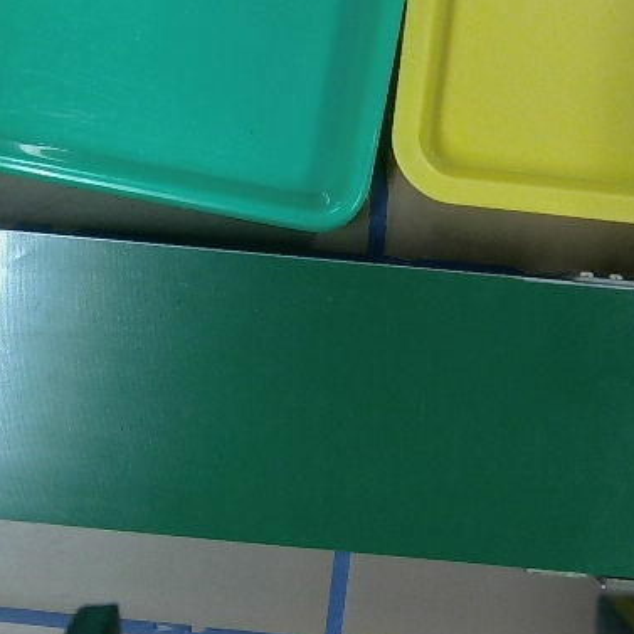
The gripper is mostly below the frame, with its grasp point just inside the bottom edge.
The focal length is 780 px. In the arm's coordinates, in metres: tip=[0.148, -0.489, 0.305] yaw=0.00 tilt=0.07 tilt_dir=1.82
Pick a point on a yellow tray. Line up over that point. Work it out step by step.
Yellow tray: at (616, 76)
Spot straight below the gripper: (329, 427)
Gap right in the picture ≈ 0.167 m
Gap up in the picture ≈ 0.186 m
Picture right, in the arm's axes = (cos(yaw), sin(yaw)) = (cos(0.00), sin(0.00)) = (1.000, 0.000)
Picture up, in the arm's axes = (-sin(yaw), cos(yaw)) = (0.000, 1.000)
Move = gap right * picture right + gap up * picture up = 0.167 * (1.000, 0.000) + 0.186 * (0.000, 1.000) = (0.167, 0.186) m
Goal = tip + move = (0.148, -0.489) + (0.167, 0.186) = (0.315, -0.303) m
Distance to move = sqrt(0.167^2 + 0.186^2) = 0.250 m
Already lined up (within 0.02 m)? 0.250 >= 0.02, so no
